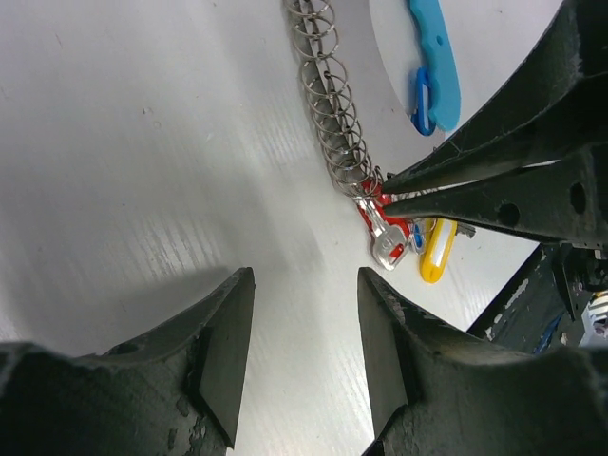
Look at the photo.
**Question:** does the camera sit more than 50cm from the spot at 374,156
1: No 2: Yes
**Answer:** 1

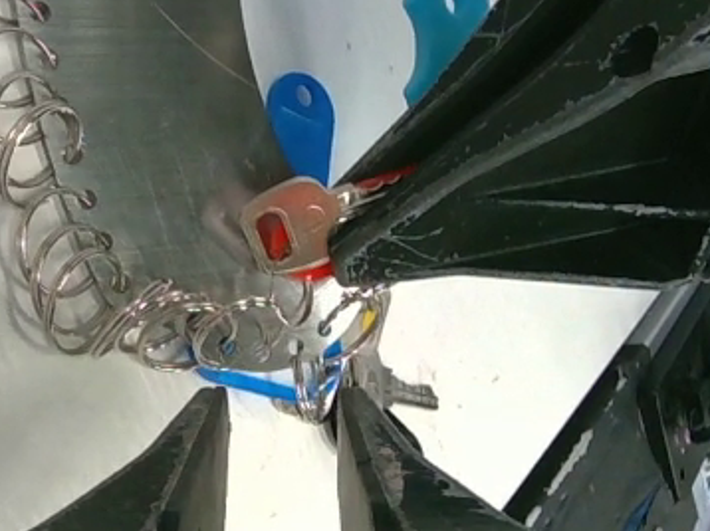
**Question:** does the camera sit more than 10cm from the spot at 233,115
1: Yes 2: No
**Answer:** 1

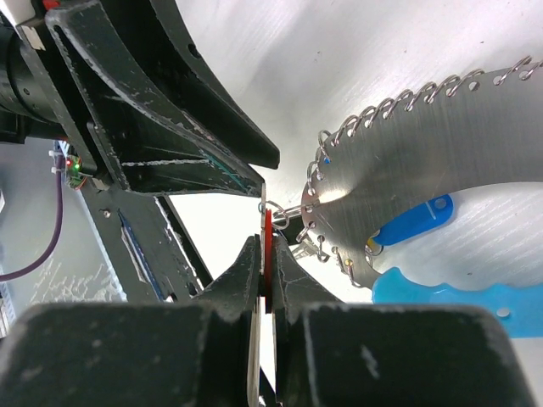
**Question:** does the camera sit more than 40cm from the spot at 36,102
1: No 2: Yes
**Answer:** 1

